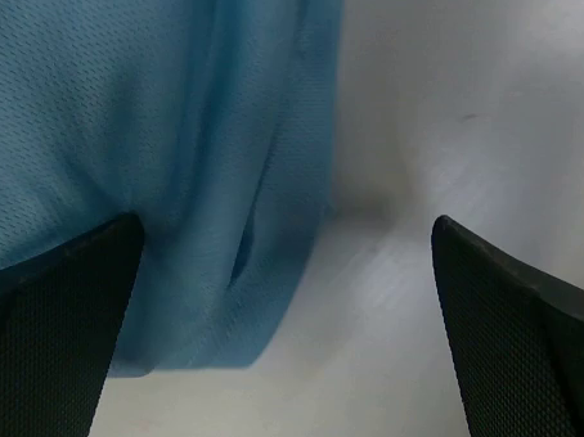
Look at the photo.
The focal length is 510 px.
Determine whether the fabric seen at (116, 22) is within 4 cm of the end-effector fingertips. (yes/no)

No

